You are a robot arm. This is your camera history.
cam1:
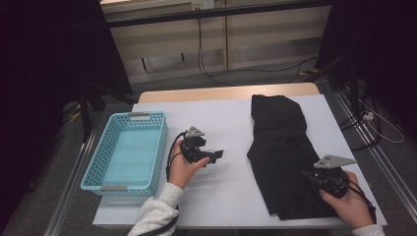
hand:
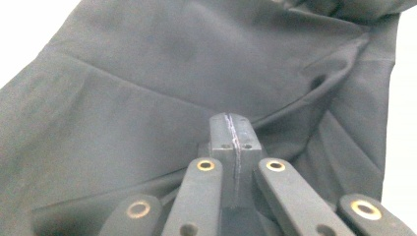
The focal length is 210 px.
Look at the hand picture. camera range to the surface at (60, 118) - 16.3 cm
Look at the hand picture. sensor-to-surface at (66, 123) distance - 16.3 cm
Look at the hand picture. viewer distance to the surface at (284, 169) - 7.0 cm
